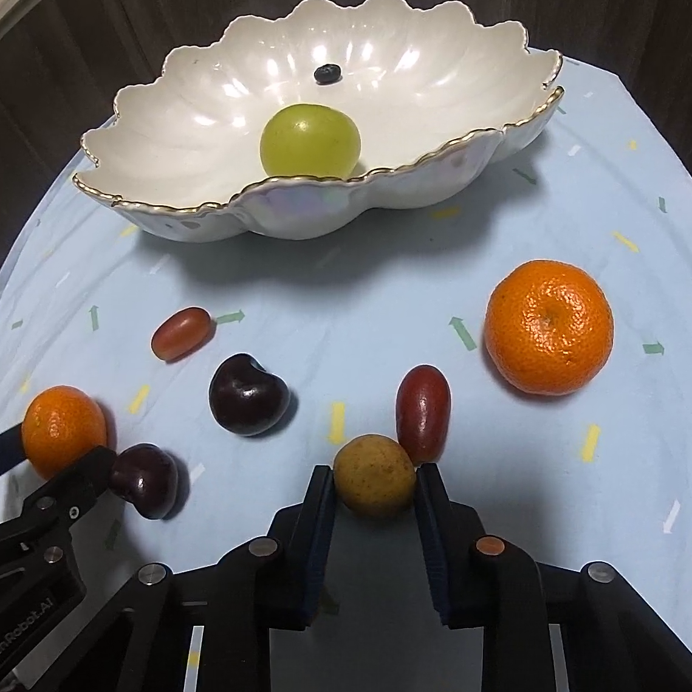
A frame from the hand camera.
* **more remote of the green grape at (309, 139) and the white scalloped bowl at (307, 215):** the green grape
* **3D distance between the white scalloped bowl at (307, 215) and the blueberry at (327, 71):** 0.21 m
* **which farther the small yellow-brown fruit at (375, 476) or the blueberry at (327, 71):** the blueberry
